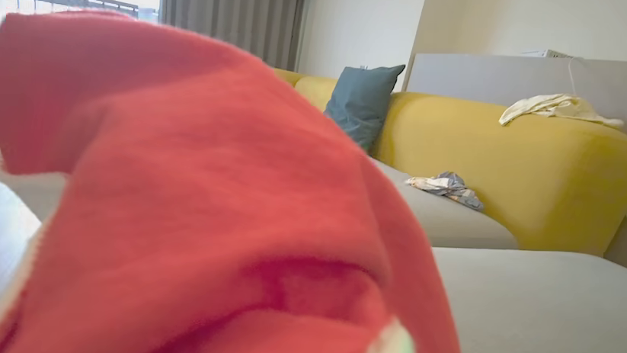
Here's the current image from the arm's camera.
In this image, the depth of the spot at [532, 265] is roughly 0.72 m.
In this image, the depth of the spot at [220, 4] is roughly 3.40 m.
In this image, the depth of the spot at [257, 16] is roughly 3.53 m.
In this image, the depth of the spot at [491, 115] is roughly 1.25 m.
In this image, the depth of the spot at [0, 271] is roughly 0.98 m.
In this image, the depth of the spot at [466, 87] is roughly 1.66 m.
